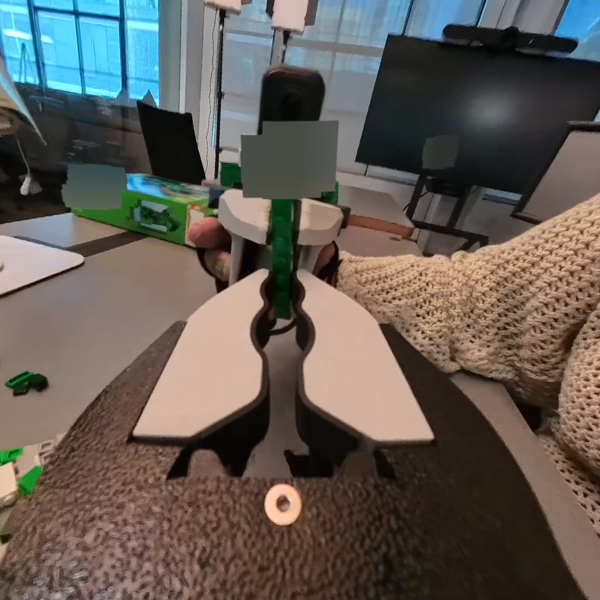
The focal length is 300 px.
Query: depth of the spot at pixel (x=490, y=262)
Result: around 33.6 centimetres
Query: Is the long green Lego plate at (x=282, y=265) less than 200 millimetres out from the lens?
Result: yes
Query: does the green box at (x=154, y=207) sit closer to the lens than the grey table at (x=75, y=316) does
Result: no
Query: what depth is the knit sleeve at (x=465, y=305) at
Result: around 33.9 centimetres
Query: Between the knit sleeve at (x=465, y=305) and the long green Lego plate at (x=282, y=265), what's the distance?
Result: around 28.5 centimetres
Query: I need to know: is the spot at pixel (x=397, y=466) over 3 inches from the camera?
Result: no
